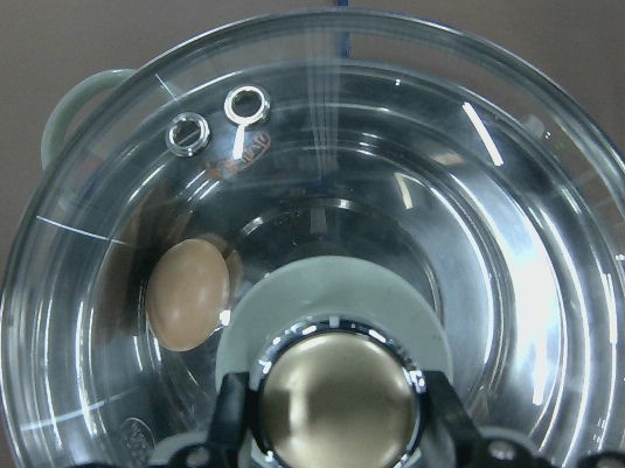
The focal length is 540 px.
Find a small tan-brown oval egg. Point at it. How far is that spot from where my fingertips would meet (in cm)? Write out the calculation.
Where the fingertips would meet: pixel (333, 406), depth ≈ 16.0 cm
Small tan-brown oval egg: pixel (189, 281), depth ≈ 27.0 cm
Forward = object depth - fingertip depth = 27.0 - 16.0 = 11.0 cm
Right of the fingertips ≈ -6.4 cm
Down from the fingertips ≈ -2.1 cm
Distance = √(forward² + right² + down²) = √(11.0² + (-6.4)² + (-2.1)²) = 12.9 cm
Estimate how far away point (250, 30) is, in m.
0.209
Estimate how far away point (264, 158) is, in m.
0.264
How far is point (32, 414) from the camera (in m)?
0.203
